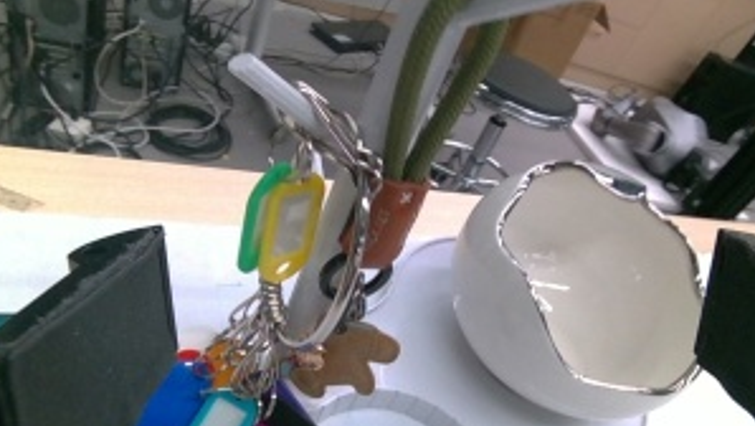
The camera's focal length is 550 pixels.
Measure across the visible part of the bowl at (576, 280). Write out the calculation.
Physical size: about 12.5 cm
Edge pixels: (576, 163), (576, 417)
Apparent size = 417 - 163 = 254 px
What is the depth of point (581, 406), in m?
0.256
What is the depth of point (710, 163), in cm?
226.5
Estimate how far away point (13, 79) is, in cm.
125.7
